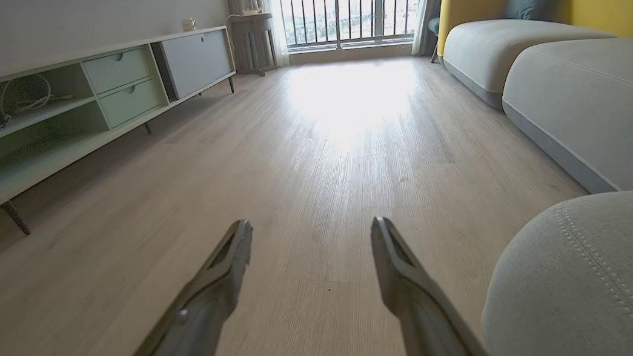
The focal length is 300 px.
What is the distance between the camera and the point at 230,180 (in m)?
1.17

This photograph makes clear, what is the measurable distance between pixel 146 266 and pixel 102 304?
13.3 centimetres

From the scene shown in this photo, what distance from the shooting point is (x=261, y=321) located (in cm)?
62.0

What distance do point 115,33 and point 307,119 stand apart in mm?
1242

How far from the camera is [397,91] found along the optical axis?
2024 mm

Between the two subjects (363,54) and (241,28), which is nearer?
(241,28)

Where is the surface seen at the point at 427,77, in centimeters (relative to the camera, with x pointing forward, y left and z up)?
(225.7, -83.5, 75.7)

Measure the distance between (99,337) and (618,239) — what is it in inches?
34.22

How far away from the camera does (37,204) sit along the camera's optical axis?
45.77 inches

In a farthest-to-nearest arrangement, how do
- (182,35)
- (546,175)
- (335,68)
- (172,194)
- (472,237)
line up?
(335,68) → (182,35) → (172,194) → (546,175) → (472,237)

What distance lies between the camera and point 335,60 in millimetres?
3312

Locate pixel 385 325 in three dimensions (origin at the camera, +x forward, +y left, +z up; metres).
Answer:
(0.588, -0.135, -0.290)

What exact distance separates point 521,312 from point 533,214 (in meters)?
0.62

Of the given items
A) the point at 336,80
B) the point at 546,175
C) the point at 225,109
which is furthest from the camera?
the point at 336,80

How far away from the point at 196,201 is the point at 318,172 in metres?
0.46

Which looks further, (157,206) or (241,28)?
(241,28)

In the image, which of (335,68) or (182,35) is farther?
(335,68)

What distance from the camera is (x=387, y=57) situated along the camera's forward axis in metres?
3.15

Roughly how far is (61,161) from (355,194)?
3.573 ft

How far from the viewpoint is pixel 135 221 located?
988 millimetres

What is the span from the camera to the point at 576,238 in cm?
29.3

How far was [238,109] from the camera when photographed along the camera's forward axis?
2.02 meters

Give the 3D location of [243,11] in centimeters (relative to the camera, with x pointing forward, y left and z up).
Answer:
(283.8, 70.7, 160.3)
